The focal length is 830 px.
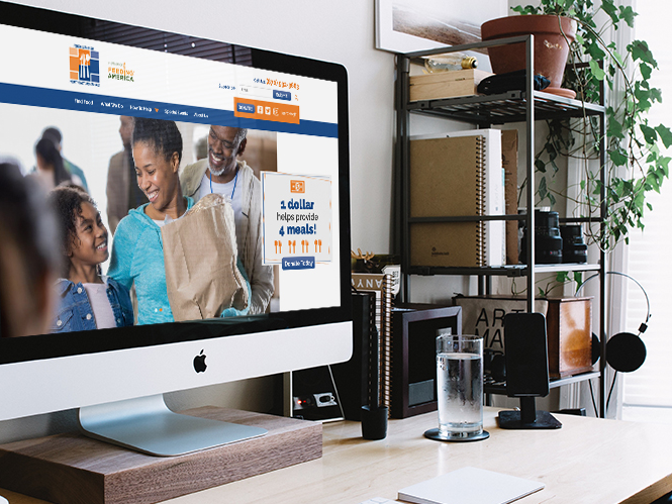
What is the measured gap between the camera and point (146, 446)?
3.75 ft

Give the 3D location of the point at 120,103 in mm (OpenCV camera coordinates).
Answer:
(-296, -204, 1140)

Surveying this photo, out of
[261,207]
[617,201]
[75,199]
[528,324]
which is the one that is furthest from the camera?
[617,201]

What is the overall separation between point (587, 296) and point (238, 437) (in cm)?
157

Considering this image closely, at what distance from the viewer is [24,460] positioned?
1123 millimetres

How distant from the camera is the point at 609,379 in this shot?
2.49 metres

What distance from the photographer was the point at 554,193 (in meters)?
2.55

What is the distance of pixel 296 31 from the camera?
5.92ft

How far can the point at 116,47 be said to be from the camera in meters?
1.14

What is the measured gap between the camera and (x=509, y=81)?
206 cm

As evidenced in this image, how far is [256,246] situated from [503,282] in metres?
1.35

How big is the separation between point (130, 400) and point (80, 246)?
313 millimetres

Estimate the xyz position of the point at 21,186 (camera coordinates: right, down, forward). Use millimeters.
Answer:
(-390, -81, 1024)

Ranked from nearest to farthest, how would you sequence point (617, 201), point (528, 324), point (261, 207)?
point (261, 207), point (528, 324), point (617, 201)

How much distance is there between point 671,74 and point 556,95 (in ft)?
1.76

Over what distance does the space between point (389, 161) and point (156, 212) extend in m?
1.05

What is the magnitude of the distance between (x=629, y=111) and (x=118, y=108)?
1.70m

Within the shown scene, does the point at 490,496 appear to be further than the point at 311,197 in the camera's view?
No

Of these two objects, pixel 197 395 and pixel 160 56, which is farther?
pixel 197 395

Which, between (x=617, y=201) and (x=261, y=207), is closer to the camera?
(x=261, y=207)

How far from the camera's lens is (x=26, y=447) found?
3.82 feet

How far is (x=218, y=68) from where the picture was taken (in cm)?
128

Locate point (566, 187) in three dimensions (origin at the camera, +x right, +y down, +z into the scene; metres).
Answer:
(0.70, -0.20, 2.55)
